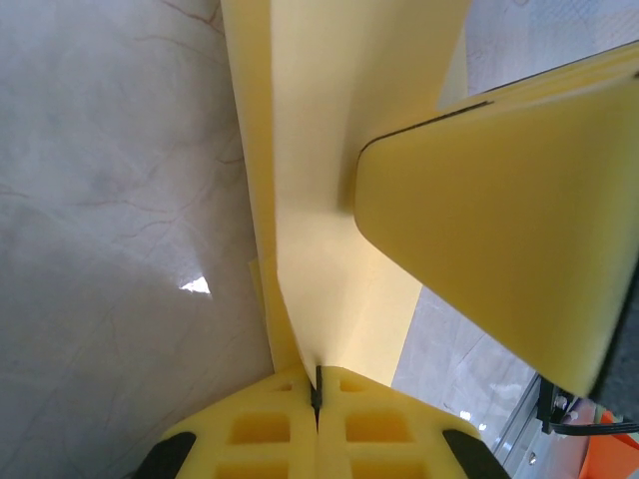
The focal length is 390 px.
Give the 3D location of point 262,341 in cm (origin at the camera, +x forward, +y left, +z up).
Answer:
(8.3, 1.1, -2.1)

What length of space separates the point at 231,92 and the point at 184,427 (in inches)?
2.24

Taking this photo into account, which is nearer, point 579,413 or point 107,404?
point 107,404

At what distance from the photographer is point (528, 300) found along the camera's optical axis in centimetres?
4.5

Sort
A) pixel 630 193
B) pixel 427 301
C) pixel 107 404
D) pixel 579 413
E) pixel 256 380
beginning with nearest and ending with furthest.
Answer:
1. pixel 630 193
2. pixel 107 404
3. pixel 256 380
4. pixel 427 301
5. pixel 579 413

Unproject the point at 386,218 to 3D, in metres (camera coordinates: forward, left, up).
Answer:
(0.061, -0.011, 0.004)

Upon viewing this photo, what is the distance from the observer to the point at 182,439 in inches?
2.37

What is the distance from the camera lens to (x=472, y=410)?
0.644 feet

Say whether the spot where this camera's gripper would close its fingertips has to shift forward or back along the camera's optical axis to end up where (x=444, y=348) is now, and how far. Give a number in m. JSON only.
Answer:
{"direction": "forward", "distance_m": 0.063}

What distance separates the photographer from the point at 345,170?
3.23 inches

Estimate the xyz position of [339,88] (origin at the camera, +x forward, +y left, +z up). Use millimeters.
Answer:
(75, -5, 29)

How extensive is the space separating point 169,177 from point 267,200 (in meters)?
0.018

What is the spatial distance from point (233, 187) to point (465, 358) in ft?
0.485

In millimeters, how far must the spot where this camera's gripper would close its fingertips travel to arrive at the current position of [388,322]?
34

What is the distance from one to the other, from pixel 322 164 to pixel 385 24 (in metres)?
0.032

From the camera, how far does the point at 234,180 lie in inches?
2.80

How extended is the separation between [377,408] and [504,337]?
30 millimetres

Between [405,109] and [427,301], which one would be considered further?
[427,301]

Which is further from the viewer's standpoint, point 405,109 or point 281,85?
point 405,109

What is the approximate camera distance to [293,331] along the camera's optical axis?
8.5cm

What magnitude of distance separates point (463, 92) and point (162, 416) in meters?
0.125

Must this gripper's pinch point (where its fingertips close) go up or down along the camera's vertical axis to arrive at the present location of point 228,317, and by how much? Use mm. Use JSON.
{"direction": "up", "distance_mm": 20}

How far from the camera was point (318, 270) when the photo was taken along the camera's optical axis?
0.085 metres

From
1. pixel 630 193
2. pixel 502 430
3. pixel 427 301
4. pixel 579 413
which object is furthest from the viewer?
pixel 579 413

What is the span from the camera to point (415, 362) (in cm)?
13.9

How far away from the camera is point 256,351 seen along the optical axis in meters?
0.082

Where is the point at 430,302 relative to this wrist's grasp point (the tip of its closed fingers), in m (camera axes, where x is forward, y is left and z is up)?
(0.047, -0.041, 0.013)
